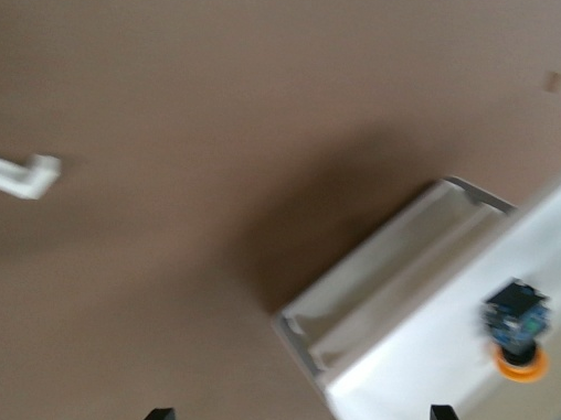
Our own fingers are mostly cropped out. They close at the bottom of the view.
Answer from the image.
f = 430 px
the white C-shaped clip horizontal side vs hand - left
end effector to the white C-shaped clip axial - 12.6 cm
